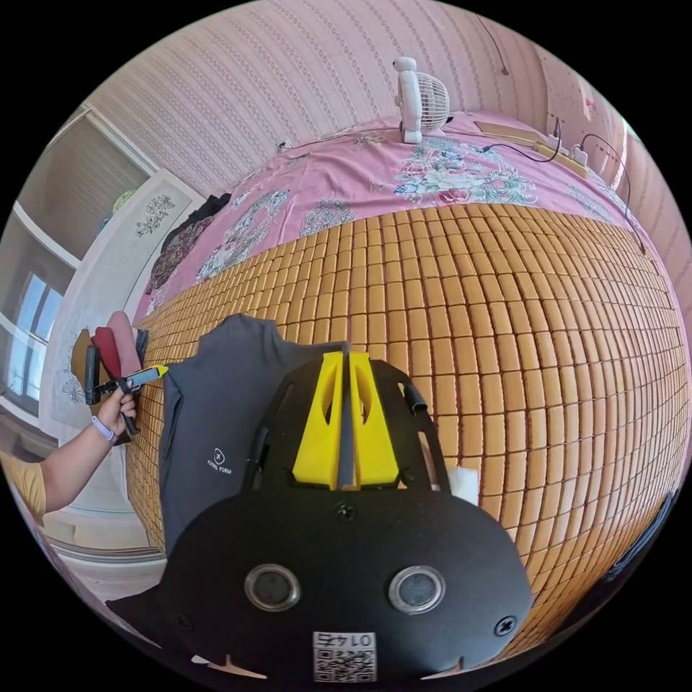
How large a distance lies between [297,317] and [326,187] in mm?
352

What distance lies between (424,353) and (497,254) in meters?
0.158

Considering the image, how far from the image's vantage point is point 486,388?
0.153 metres

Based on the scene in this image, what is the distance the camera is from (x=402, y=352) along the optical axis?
193 mm

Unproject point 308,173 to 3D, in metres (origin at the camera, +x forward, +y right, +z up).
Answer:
(0.457, -0.117, 0.535)

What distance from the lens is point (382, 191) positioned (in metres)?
0.297

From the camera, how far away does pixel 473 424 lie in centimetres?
14.8

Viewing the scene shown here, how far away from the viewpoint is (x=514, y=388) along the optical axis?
0.143 metres

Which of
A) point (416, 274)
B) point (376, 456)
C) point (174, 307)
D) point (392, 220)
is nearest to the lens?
point (376, 456)

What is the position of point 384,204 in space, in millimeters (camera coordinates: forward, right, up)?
(281, 62, 247)

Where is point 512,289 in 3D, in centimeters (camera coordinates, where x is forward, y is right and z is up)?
(16.8, 17.7, 6.8)

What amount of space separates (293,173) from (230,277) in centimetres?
47.0

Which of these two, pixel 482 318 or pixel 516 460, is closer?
pixel 516 460

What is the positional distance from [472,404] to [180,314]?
640 mm

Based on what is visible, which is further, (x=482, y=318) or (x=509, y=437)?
(x=482, y=318)

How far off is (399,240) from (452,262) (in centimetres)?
7.9

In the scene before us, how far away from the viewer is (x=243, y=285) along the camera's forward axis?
338 millimetres

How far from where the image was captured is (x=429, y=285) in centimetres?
20.5

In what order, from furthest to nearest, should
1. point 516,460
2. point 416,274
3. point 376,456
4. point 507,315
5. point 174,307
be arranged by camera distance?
point 174,307 → point 416,274 → point 507,315 → point 516,460 → point 376,456

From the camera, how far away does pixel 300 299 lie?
265mm

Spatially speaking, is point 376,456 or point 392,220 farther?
point 392,220

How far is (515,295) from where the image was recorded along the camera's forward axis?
0.165 meters

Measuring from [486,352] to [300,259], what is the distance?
0.949 ft
